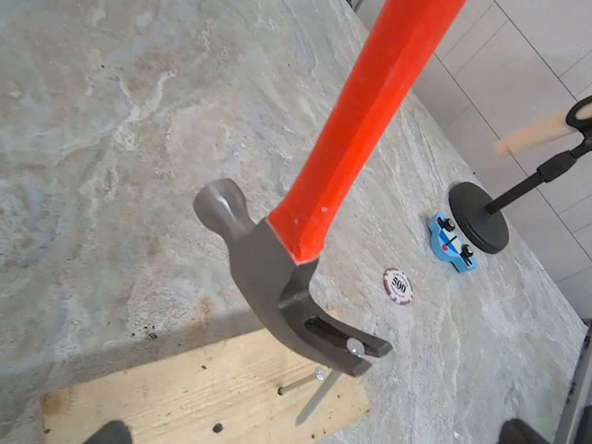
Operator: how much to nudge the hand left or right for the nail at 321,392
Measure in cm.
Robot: Right: 0.4 cm.
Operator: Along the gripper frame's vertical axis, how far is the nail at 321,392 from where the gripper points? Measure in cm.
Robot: Down: 11.6 cm.
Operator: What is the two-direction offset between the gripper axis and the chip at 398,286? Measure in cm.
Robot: Right: 8.9 cm, then down: 16.6 cm.
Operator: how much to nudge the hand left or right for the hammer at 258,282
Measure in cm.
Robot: Left: 2.4 cm.
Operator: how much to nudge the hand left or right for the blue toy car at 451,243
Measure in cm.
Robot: Right: 17.0 cm.
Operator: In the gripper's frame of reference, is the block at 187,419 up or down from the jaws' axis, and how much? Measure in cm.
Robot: Down: 10.7 cm.
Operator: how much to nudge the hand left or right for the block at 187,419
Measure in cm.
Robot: Left: 7.2 cm.
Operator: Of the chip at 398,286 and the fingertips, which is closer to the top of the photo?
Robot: The chip at 398,286.
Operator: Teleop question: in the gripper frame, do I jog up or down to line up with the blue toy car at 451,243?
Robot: Down.
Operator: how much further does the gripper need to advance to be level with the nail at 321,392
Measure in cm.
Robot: 10.7 cm.
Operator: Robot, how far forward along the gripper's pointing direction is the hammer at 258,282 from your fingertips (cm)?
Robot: 6.5 cm.
